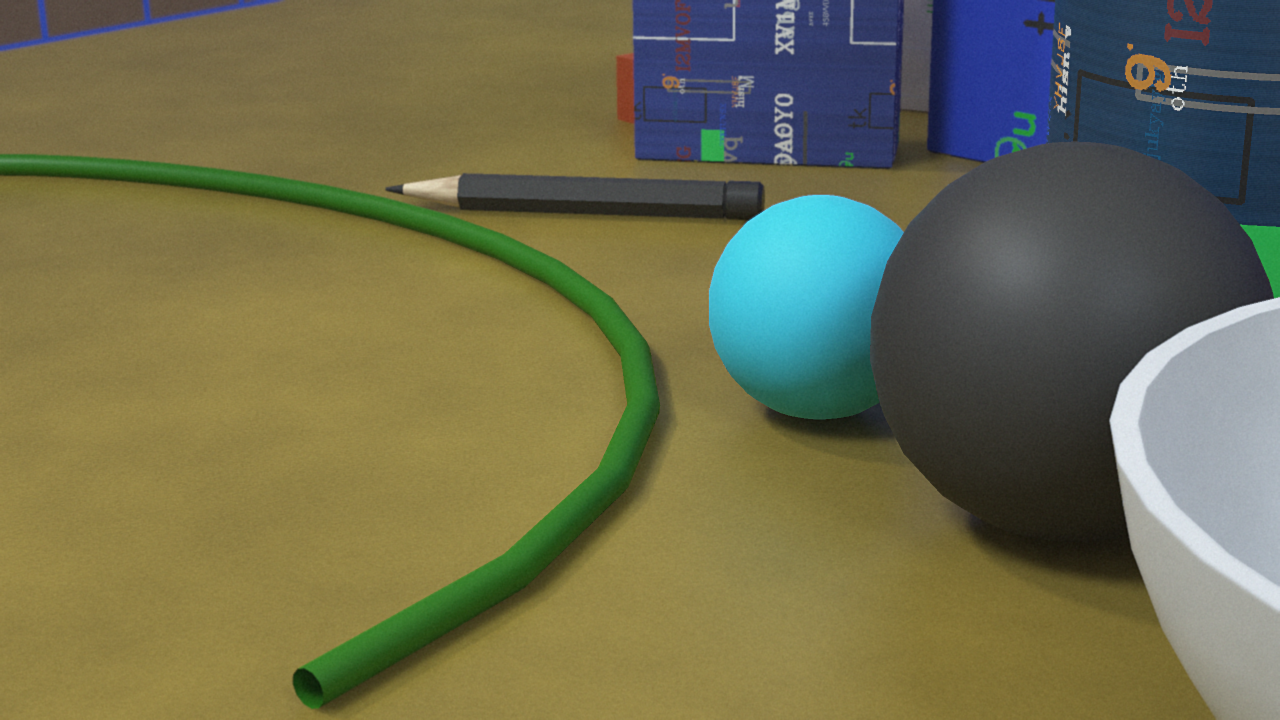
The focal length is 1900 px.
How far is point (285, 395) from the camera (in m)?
0.356
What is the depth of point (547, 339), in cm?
38.3
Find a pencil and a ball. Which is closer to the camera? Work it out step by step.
Pencil: at (593, 195), depth: about 46.2 cm
Ball: at (803, 304), depth: about 31.8 cm
Comparison: 31.8 < 46.2
Closer to the camera: ball
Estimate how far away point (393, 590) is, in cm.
28.1
